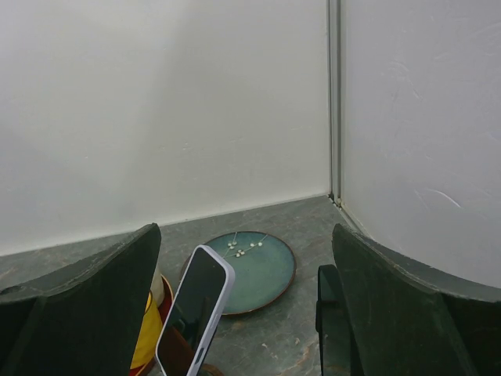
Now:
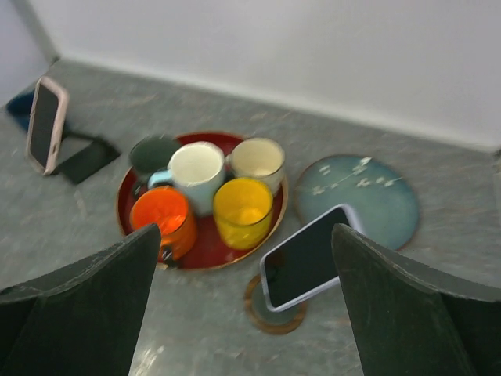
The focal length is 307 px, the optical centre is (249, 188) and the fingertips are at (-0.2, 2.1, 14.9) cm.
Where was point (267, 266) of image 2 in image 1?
[162, 352]
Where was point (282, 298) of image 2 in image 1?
[184, 370]
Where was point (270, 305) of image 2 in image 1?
out of view
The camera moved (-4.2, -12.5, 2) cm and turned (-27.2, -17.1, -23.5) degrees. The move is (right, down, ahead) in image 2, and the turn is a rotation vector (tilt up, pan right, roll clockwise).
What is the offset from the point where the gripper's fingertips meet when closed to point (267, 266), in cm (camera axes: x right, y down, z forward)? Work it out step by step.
Match in image 1: (162, 352)
Lens distortion: small
Corrected for the turn = (162, 352) rotated by (27.2, 17.1, 23.5) degrees = (237, 169)
Parallax in y = 169 - 266 = -97 px
Pixels from centre = 169 - 188 = -19 px
Depth = (focal length * move down - pixels from centre * move ahead) / parallax = (307 * (-12.5) - (-19) * 2) / (-97) = (-3837.5 - (-38)) / (-97) = -3799.5 / (-97) = 39.2 cm
Right of the camera = (x - centre x) * depth / focal length = (267 - 249) * 39.2 / 307 = 2.3 cm
Down from the camera = (y - centre y) * depth / focal length = (266 - 188) * 39.2 / 307 = 10.0 cm
Offset = (right, down, depth) - fingertips = (2.3, 10.0, 39.2) - (-0.2, 2.1, 14.9) = (2.5, 7.9, 24.3) cm
Is that point where the fingertips would close? no
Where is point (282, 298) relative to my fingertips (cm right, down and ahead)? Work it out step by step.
Match in image 1: (184, 370)
Lens distortion: small
Corrected for the turn = (184, 370) rotated by (27.2, 17.1, 23.5) degrees = (249, 190)
Parallax in y = 190 - 298 = -108 px
Pixels from centre = 190 - 188 = 2 px
Depth = (focal length * move down - pixels from centre * move ahead) / parallax = (307 * (-12.5) - 2 * 2) / (-108) = (-3837.5 - 4) / (-108) = -3841.5 / (-108) = 35.6 cm
Right of the camera = (x - centre x) * depth / focal length = (282 - 249) * 35.6 / 307 = 3.8 cm
Down from the camera = (y - centre y) * depth / focal length = (298 - 188) * 35.6 / 307 = 12.8 cm
Offset = (right, down, depth) - fingertips = (3.8, 12.8, 35.6) - (-0.2, 2.1, 14.9) = (4.0, 10.7, 20.7) cm
Is that point where the fingertips would close? no
